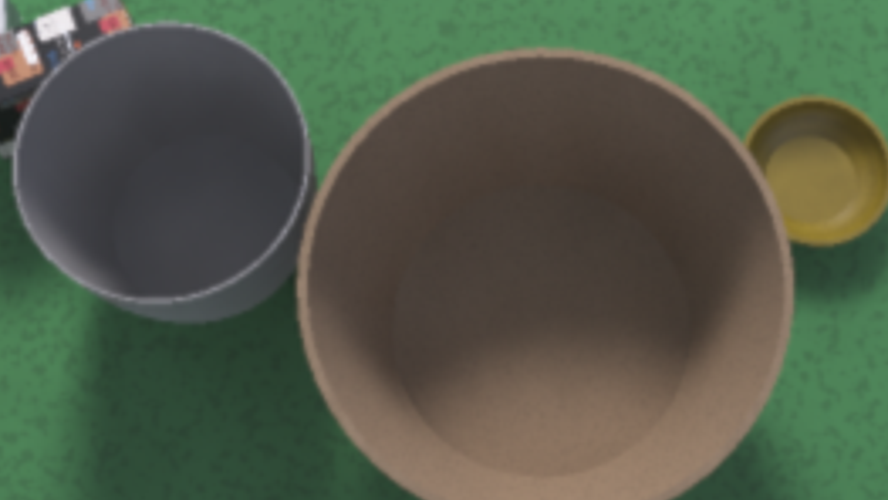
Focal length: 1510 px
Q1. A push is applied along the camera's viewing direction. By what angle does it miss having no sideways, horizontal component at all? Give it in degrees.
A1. 15

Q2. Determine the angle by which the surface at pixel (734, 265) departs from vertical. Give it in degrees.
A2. 16

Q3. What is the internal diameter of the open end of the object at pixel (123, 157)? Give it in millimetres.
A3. 132

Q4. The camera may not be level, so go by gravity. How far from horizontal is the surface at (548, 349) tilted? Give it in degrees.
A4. 0

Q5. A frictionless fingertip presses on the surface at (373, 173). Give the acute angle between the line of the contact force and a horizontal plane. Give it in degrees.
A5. 16

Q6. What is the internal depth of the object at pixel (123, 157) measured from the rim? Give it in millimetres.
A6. 111

